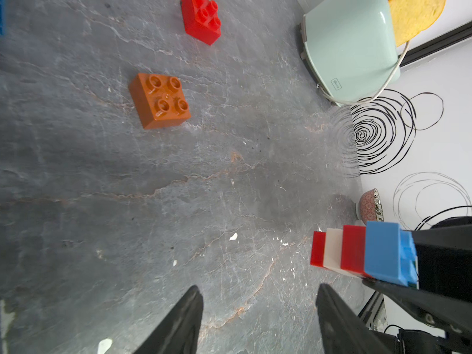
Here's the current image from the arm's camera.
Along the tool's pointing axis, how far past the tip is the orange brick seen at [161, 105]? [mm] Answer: 90
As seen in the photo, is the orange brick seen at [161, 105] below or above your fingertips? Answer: Above
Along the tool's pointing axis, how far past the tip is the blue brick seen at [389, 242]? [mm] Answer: 31
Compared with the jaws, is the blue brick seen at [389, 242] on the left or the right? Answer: right
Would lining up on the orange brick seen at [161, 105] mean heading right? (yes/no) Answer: No
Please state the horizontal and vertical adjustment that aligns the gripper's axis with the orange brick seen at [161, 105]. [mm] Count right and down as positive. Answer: [-71, -68]
